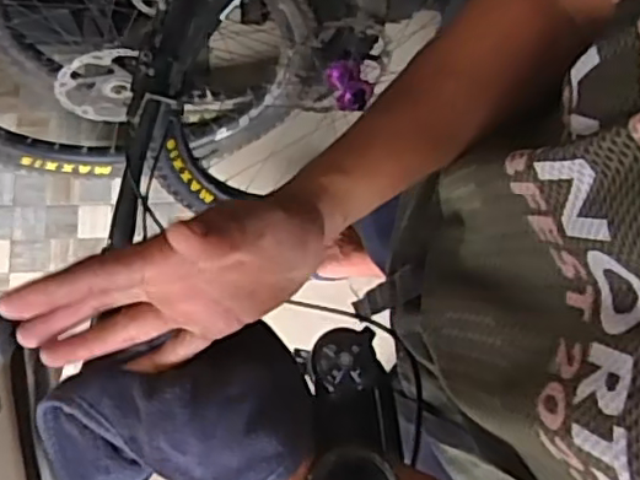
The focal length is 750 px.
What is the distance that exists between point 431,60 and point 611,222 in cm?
18.5

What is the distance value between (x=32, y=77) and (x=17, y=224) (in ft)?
1.109

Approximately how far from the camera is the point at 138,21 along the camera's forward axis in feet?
4.024

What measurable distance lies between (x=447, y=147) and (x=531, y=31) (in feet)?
0.275

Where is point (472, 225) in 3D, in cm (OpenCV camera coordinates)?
(9.0, -1.0, 45.1)

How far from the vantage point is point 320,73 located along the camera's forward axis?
1259 millimetres

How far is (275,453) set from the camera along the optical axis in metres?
0.453

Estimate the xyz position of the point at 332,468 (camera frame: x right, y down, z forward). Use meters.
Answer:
(0.006, 0.125, 0.428)

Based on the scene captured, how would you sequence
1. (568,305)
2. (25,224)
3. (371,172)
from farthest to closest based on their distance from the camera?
1. (25,224)
2. (371,172)
3. (568,305)

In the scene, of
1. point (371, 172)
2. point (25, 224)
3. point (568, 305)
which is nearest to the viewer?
point (568, 305)

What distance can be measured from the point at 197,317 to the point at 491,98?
0.720 feet

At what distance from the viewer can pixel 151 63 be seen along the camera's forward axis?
0.889 metres

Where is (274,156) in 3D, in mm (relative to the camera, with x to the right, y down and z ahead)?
(-85, -155, 1363)

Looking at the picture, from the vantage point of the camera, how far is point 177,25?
3.123 feet

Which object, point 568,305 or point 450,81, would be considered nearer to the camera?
point 568,305

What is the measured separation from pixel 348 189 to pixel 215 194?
2.842 feet

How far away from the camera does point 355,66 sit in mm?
1215

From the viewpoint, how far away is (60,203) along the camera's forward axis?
150.7 centimetres

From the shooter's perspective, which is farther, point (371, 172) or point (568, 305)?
point (371, 172)

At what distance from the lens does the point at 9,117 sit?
154.8 cm

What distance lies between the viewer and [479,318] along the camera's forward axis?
42.7cm

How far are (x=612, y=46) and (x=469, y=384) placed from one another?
8.27 inches
